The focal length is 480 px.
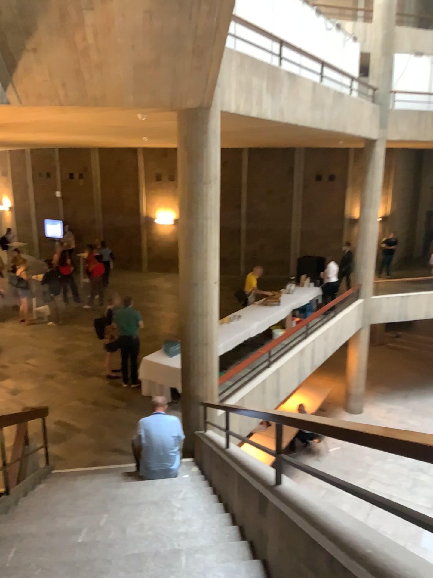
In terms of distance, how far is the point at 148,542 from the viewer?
319cm

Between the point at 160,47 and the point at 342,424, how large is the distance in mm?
4014

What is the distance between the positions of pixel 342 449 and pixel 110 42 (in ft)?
13.2

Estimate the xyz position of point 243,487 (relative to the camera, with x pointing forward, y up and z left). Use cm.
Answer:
(328, -139, -19)

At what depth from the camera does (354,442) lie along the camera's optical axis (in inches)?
63.1

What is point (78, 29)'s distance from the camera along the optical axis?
14.2ft

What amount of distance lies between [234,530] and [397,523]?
1869 millimetres

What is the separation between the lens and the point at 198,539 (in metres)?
3.19

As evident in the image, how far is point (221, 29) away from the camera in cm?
450

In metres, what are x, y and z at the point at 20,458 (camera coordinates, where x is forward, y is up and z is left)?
(4.80, -1.74, 1.94)

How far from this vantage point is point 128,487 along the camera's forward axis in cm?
475

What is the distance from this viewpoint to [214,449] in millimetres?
4477

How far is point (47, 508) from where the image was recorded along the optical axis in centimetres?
418

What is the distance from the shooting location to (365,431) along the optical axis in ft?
5.05

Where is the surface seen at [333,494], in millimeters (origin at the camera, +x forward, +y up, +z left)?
(2309, -1010, -564)
